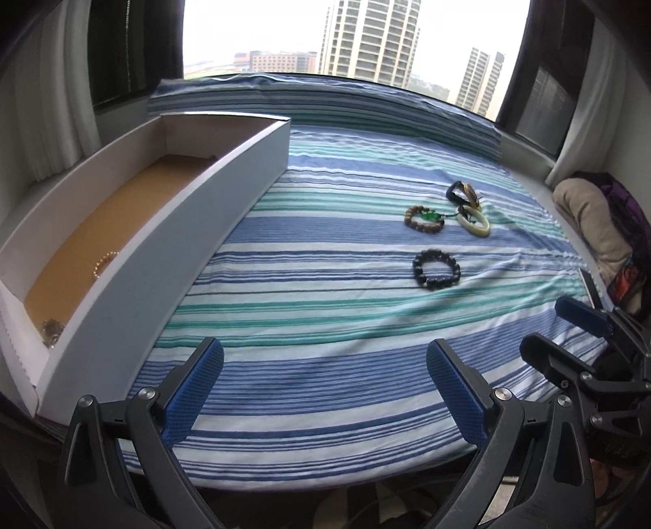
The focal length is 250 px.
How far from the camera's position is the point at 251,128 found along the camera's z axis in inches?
14.60

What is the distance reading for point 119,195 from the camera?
34.0 centimetres

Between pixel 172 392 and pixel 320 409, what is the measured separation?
157mm

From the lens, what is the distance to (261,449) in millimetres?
163

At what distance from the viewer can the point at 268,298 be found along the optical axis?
260 millimetres

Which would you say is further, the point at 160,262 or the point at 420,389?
the point at 420,389

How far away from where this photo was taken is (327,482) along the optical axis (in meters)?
0.151

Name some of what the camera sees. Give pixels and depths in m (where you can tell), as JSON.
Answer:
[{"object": "black bead bracelet", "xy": [436, 269]}, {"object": "gold bead strand", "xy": [103, 263]}, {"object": "brown floor", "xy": [136, 210], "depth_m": 0.319}, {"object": "striped cloth", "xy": [334, 252], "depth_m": 0.314}, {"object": "pale jade bangle", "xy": [473, 220]}, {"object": "green charm", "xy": [424, 216], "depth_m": 0.392}]

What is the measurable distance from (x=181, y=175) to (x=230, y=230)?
205mm

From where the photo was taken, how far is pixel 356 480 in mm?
154

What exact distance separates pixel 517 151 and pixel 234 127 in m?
1.054

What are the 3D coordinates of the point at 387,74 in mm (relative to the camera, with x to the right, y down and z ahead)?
(228, -684, 666)

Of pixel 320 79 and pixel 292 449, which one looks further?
pixel 320 79

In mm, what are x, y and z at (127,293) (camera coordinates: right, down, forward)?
(-156, 19, 155)

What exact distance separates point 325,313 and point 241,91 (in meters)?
0.633

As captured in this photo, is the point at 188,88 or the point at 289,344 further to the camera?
the point at 188,88

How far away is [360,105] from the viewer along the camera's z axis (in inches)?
23.78

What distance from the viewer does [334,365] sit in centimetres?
22.2
